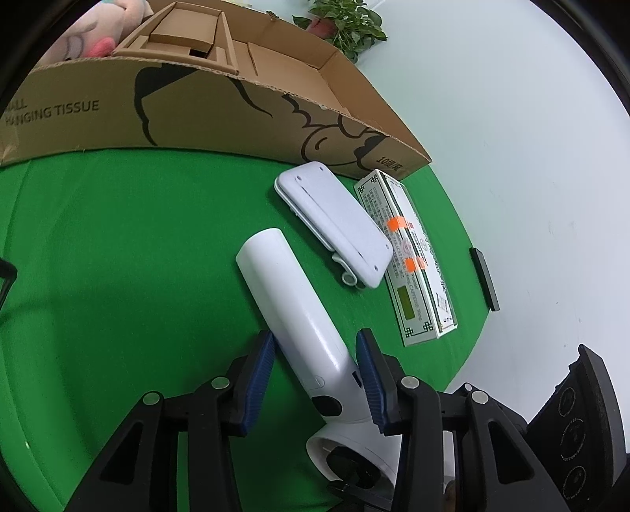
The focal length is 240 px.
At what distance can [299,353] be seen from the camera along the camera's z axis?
0.383ft

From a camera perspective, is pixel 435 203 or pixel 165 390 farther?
pixel 435 203

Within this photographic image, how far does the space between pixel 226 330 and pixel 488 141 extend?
79.3 centimetres

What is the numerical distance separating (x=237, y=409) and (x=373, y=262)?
147mm

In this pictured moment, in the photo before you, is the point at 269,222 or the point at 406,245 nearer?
the point at 269,222

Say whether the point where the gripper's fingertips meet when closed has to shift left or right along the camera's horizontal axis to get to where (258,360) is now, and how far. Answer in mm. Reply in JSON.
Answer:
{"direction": "left", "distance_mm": 24}

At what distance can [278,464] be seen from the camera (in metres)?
0.104

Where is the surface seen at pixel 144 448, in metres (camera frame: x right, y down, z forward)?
(-0.050, 0.051, 0.043)

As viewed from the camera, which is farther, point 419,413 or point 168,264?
point 168,264

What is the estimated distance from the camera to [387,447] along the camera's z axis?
92 millimetres

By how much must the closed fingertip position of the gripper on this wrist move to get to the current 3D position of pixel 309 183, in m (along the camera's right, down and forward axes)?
(-0.004, -0.103, 0.045)

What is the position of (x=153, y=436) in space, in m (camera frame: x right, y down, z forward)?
(-0.049, 0.049, 0.048)

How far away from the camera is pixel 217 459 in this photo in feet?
0.150

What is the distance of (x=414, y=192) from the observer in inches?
15.87

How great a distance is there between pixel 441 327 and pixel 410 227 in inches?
4.06

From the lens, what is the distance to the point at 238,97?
109 mm

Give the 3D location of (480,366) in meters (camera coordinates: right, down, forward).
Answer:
(0.535, 0.303, 0.605)

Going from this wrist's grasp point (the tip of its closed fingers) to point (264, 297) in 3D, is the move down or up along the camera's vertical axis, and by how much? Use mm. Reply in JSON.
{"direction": "up", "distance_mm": 22}

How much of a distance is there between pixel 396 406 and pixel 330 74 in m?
0.531

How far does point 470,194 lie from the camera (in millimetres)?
583

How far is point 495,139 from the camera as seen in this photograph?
479 millimetres

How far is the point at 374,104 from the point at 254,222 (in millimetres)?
308

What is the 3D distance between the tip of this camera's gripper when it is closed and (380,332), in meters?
0.088

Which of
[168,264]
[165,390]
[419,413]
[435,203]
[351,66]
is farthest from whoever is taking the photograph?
[435,203]

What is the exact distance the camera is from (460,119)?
0.541 meters

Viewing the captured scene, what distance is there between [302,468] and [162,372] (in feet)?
0.321

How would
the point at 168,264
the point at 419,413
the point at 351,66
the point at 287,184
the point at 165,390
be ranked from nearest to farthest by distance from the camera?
the point at 419,413 < the point at 165,390 < the point at 168,264 < the point at 287,184 < the point at 351,66
